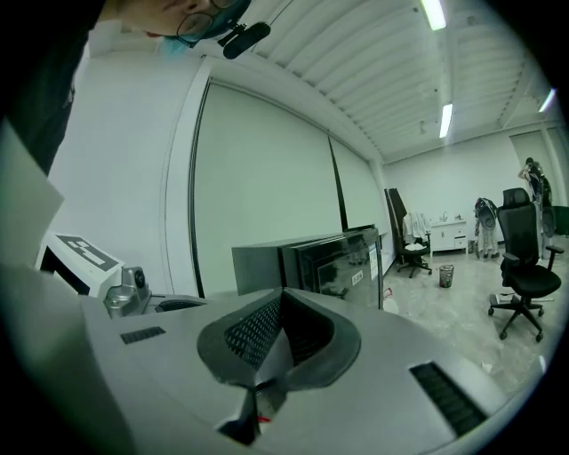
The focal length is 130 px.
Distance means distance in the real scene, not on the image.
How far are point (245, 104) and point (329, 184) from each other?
137.2cm

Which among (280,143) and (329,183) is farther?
(329,183)

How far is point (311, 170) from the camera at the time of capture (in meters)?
1.522

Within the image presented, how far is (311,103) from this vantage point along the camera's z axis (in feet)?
4.822

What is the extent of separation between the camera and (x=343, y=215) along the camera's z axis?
1796 mm

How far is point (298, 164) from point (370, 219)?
6.065ft

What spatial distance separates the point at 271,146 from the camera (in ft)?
3.913

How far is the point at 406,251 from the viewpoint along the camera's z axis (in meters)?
2.145

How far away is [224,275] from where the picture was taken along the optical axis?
77.7 cm

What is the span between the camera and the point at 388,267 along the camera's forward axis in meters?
2.310

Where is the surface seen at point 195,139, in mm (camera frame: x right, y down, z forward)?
(-633, -601, 750)

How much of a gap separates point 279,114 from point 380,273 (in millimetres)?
1812

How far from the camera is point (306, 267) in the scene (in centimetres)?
20.5

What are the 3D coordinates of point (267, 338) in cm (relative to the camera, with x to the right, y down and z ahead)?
(-1.3, 8.5, 8.2)

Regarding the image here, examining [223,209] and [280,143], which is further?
[280,143]

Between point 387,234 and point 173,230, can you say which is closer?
point 173,230

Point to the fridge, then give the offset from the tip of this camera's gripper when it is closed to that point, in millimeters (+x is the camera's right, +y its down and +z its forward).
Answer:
(332,256), offset (98, 9, 141)

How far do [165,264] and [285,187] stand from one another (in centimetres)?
106.8
